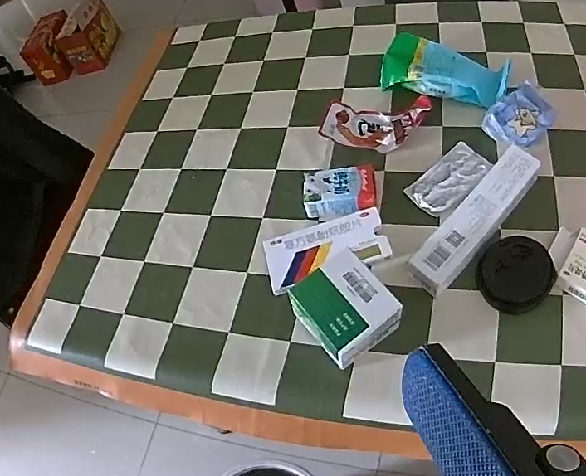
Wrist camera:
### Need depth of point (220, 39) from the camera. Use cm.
around 91.0 centimetres

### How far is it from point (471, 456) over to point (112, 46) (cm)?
around 262.2 centimetres

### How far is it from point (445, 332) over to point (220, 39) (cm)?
around 67.8 centimetres

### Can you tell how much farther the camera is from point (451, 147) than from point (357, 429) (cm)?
around 14.2 centimetres

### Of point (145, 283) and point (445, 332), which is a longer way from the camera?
point (145, 283)

